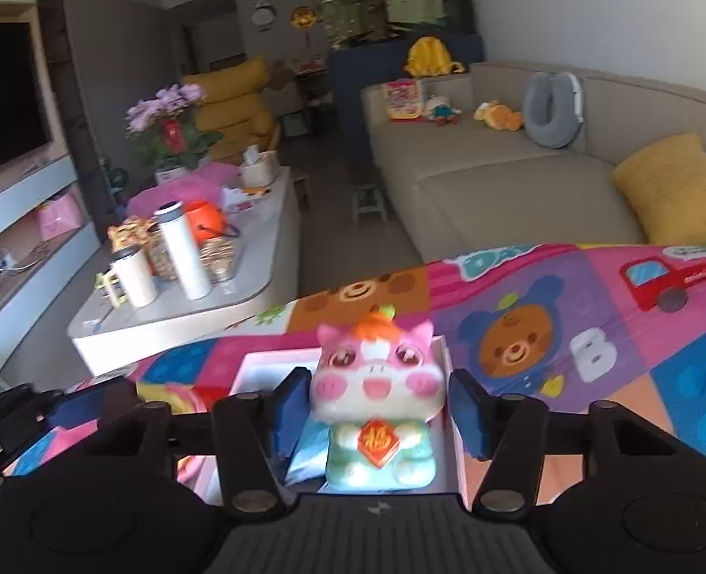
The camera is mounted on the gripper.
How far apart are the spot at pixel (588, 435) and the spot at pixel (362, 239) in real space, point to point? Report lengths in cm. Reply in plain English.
Taking depth into account, the spot at pixel (588, 435) and the spot at pixel (362, 239) are 185.6 cm apart.

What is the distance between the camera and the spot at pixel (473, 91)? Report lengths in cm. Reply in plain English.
The z-distance from the camera to the spot at pixel (473, 91) is 210.2 cm.

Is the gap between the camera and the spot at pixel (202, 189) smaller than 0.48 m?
nope

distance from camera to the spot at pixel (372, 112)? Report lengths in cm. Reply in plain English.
The estimated depth of the spot at pixel (372, 112) from the camera is 219.0 cm.

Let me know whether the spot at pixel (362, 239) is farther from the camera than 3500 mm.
nope

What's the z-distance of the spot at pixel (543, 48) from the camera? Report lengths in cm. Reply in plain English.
The spot at pixel (543, 48) lies at roughly 161.1 cm from the camera.

